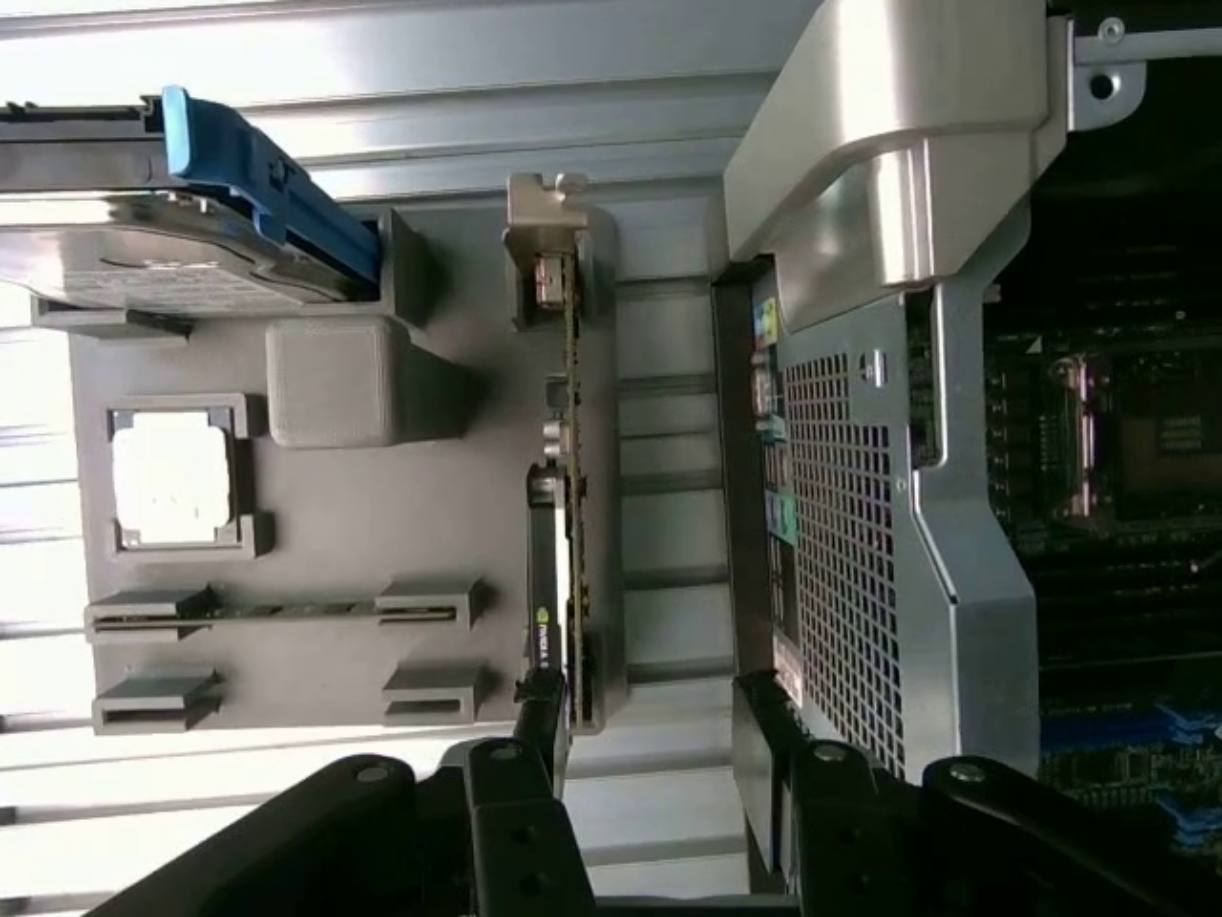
the grey tray block at (426, 696) major axis length - 4 cm.
width of the grey tray block at (426, 696) in scene - 2 cm.
distance from camera to the grey tray block at (426, 696) - 29 cm.
